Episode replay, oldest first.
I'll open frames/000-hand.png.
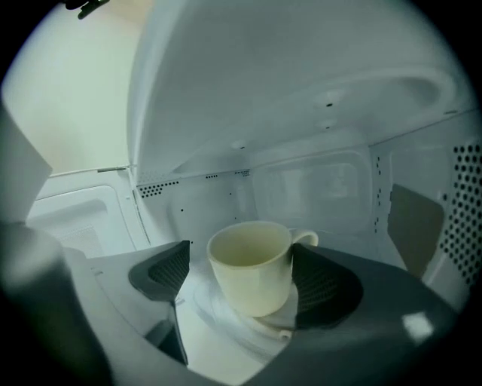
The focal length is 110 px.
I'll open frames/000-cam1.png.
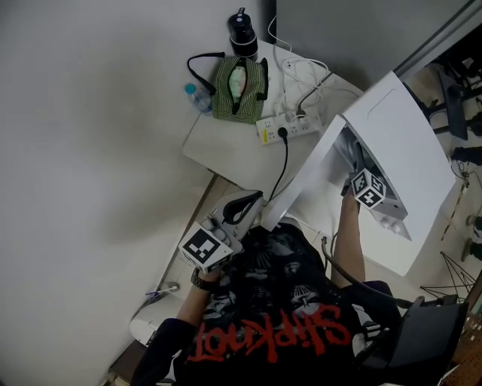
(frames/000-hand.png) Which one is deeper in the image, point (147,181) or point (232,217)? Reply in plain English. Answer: Point (232,217) is the more distant one.
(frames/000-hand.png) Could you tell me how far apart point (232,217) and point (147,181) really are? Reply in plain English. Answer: Close to 20.9 centimetres.
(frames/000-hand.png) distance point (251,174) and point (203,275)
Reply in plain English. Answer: Estimated: 28.1 centimetres.
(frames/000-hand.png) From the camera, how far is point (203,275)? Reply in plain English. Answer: It's about 17.0 centimetres away.
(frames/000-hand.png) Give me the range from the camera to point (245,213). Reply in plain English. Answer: Depth: 32.7 centimetres.
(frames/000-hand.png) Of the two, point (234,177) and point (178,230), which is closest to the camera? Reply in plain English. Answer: Point (178,230) is closer.
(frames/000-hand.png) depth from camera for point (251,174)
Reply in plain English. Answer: 34.3 centimetres, roughly.
